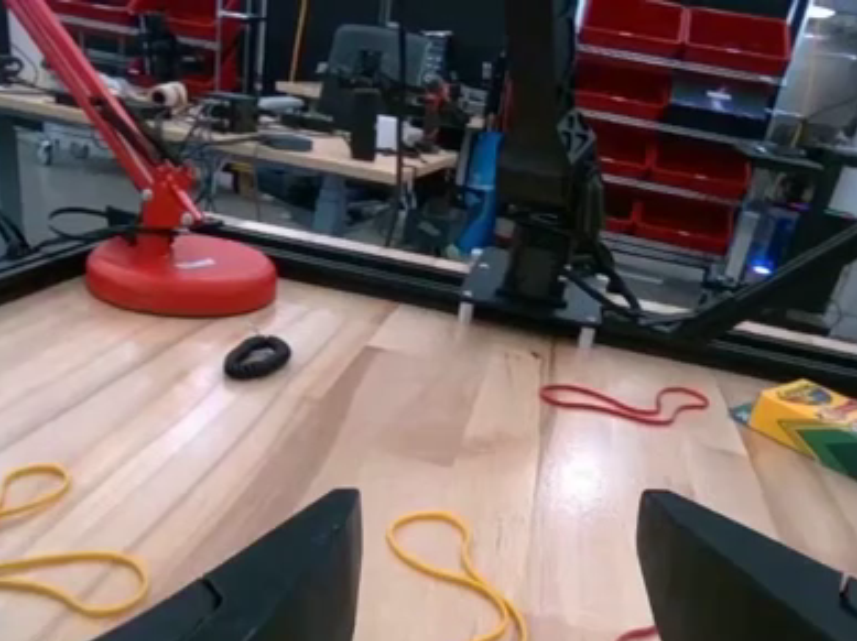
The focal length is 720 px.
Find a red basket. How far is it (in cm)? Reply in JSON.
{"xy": [739, 42], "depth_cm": 349.5}
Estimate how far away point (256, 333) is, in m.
0.525
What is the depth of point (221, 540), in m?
0.308
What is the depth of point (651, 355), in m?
0.625
